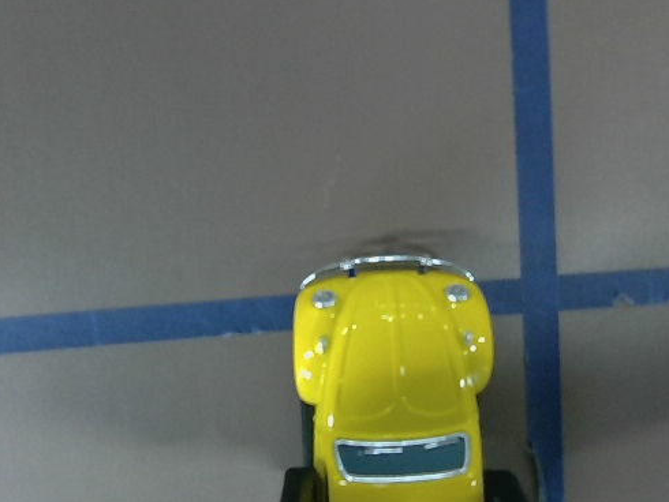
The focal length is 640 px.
The spot at (x=172, y=358) or the car near (x=395, y=415), which one's closer? Return JSON.
Answer: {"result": "car near (x=395, y=415)"}
Estimate the camera's range to the spot at (x=511, y=400). [mm] Return JSON.
Answer: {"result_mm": 179}
what is distance between the spot at (x=511, y=400) and the spot at (x=48, y=75)
[mm] Return JSON.
Answer: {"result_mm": 152}
Camera distance of the spot at (x=230, y=152) (mm)? Return JSON.
Answer: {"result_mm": 171}
Would the spot at (x=4, y=183) be more than 100 mm from the camera in this shot? Return JSON.
Answer: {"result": true}
From the camera's point of view, is the spot at (x=48, y=160) more than 90 mm away? Return JSON.
Answer: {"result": true}
Does the spot at (x=131, y=401) lie beyond 400 mm of the camera? Return JSON.
Answer: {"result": false}
Looking at this photo, what's the depth of the spot at (x=48, y=75) (mm)? Return JSON.
Answer: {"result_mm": 169}
